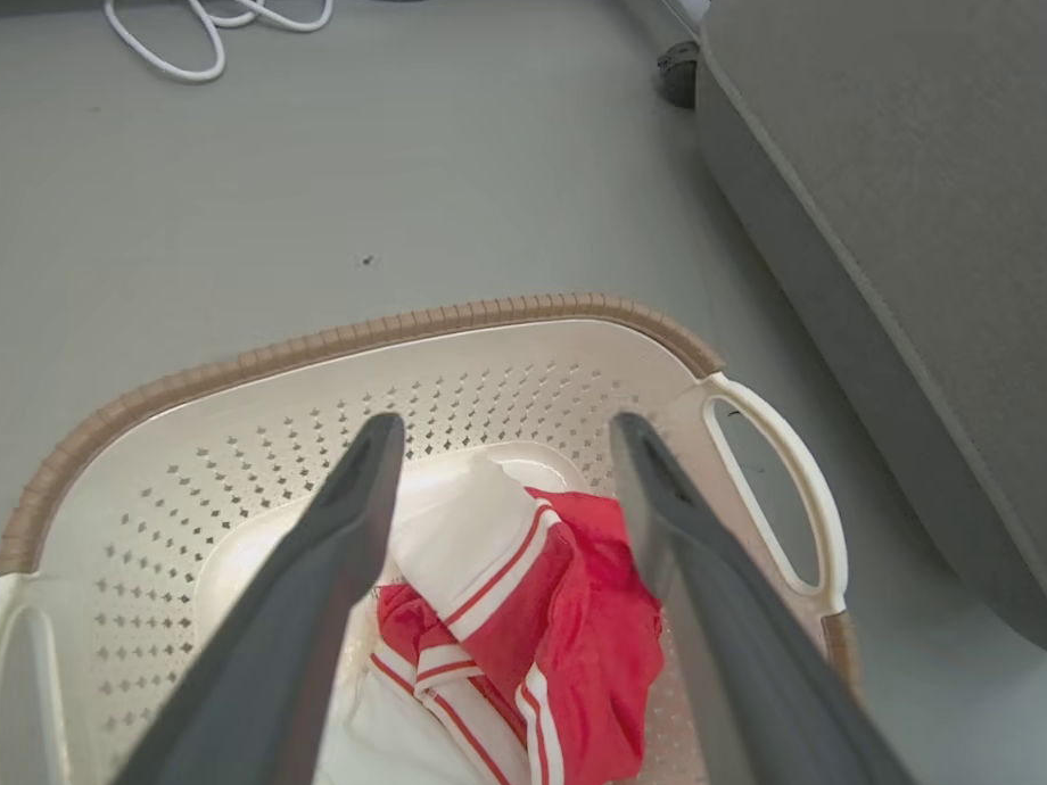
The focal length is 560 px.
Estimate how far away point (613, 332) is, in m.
0.28
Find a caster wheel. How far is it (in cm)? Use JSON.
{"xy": [678, 62], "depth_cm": 55.9}
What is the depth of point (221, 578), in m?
0.30
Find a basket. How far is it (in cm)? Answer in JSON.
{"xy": [506, 374], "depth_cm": 30.7}
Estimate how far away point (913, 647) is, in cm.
40.4
